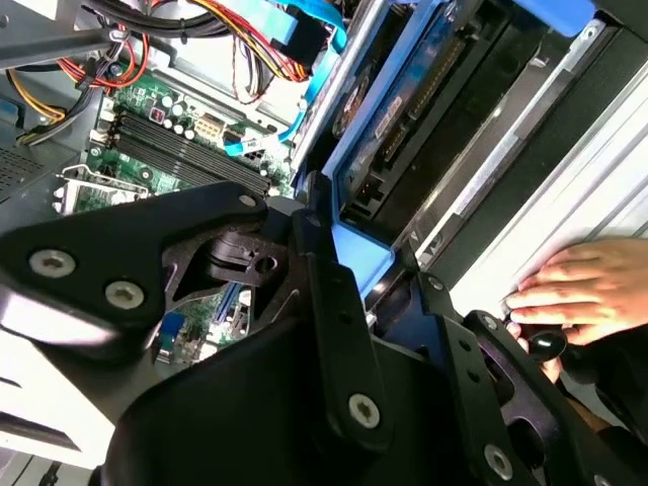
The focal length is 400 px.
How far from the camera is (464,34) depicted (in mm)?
118

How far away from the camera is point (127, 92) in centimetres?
31.5

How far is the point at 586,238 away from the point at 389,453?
419mm

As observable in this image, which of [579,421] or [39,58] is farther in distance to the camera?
[39,58]

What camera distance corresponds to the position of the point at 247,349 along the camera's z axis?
0.243ft

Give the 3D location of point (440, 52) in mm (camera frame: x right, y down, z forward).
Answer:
(36, -57, 120)

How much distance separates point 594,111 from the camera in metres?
0.169

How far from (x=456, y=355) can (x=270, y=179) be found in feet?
0.916

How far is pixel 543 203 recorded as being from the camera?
0.381 metres

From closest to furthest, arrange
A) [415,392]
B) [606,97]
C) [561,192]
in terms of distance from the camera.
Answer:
[415,392]
[606,97]
[561,192]

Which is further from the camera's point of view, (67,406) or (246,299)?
(246,299)

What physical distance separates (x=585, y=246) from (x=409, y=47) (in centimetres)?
35.4

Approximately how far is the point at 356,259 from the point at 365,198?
2.2 cm

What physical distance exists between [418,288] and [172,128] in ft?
0.898

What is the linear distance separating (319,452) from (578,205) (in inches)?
16.08

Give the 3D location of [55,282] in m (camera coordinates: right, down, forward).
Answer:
(-0.042, 0.007, 0.062)

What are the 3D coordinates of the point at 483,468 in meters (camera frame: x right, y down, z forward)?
(0.026, 0.037, 0.065)

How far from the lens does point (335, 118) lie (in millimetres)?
193

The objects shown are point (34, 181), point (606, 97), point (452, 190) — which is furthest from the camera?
point (34, 181)

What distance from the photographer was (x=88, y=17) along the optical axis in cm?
25.9

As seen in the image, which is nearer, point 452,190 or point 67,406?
point 67,406

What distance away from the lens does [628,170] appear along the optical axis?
363 mm

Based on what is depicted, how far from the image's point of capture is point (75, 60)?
273 millimetres
